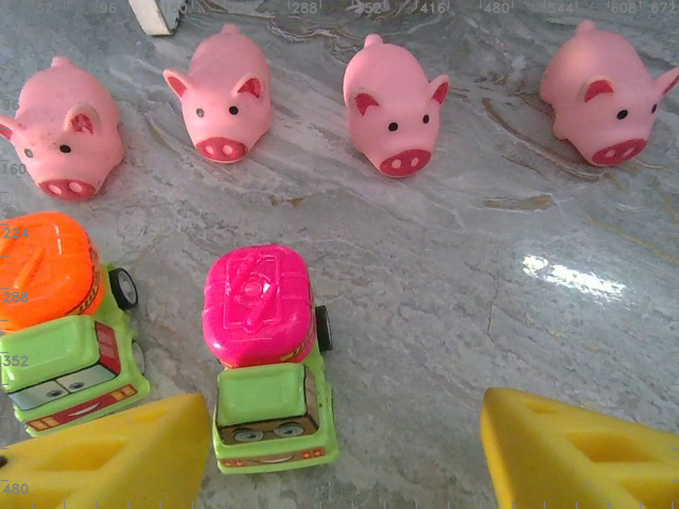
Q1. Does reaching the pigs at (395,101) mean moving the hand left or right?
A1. Right, as far as I can tell.

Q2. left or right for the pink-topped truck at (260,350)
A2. My answer: left.

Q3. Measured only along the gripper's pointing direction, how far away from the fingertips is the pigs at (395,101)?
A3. That'd be 6.9 centimetres.

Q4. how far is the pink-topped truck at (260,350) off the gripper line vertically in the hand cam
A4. Offset is 1.5 centimetres up.

